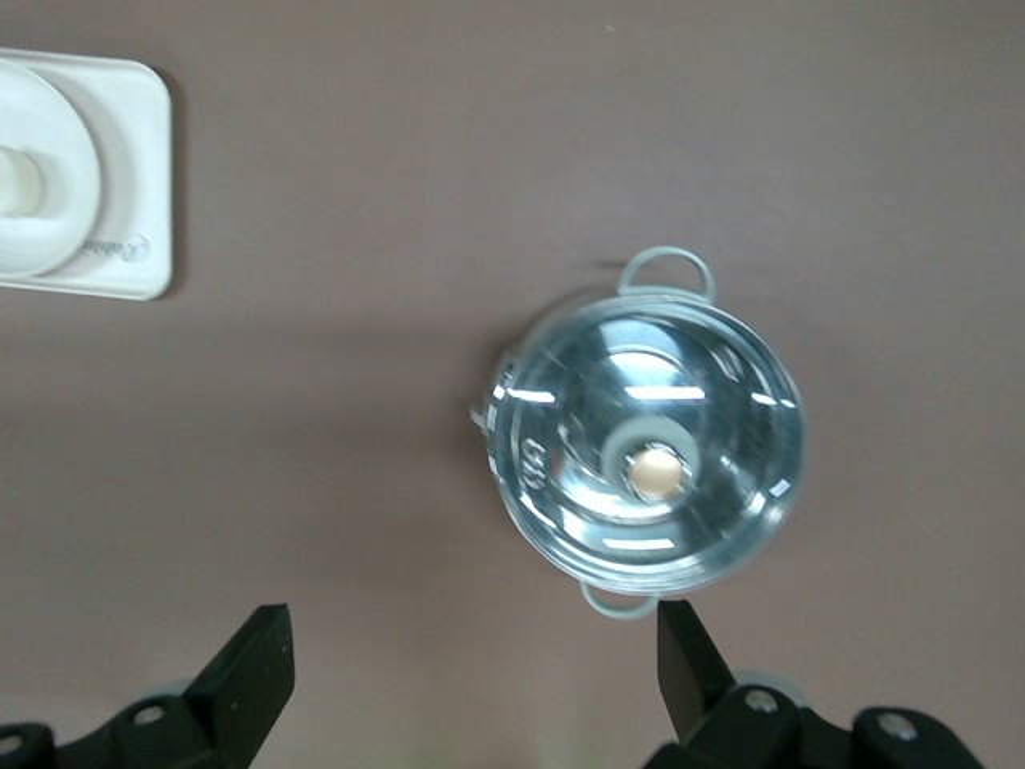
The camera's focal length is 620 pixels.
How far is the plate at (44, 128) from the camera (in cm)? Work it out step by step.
Actual size ≈ 17.3 cm
Edge pixels: (50, 85), (50, 269)
Size in pixels = 269 - 85 = 184 px
Distance = focal length · actual size / size in pixels = 620 · 17.3 / 184 = 58.3 cm
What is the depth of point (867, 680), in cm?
64.7
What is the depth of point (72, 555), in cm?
68.2
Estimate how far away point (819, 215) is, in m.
0.56
